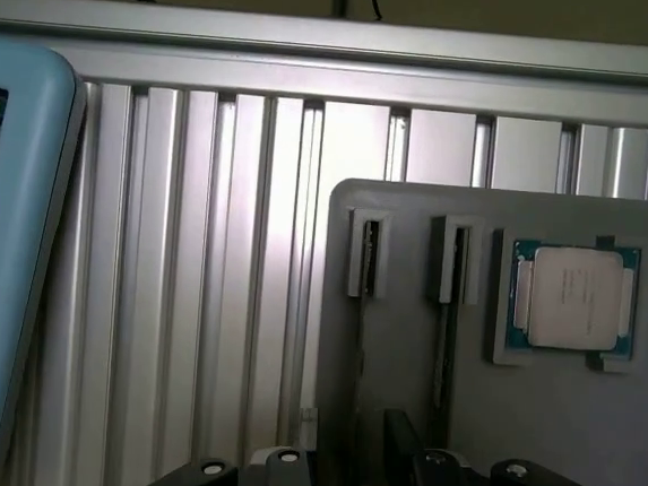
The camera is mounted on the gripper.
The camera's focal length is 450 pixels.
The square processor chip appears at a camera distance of 7.2 in.
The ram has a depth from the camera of 7.5 in.
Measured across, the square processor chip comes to 2.0 in.
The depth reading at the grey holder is 7.7 in.
